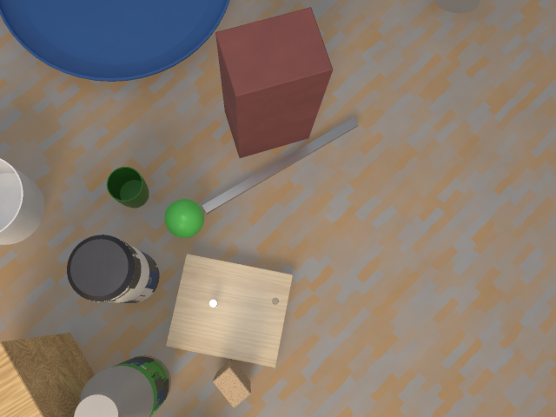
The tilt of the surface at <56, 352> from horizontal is 90 deg.
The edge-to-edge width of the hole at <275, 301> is 0.7 cm.
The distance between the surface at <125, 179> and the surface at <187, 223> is 8.8 cm.
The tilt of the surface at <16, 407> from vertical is 90 deg.
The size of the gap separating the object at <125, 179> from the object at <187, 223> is 2.5 cm.
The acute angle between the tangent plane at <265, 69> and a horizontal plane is 0 deg.
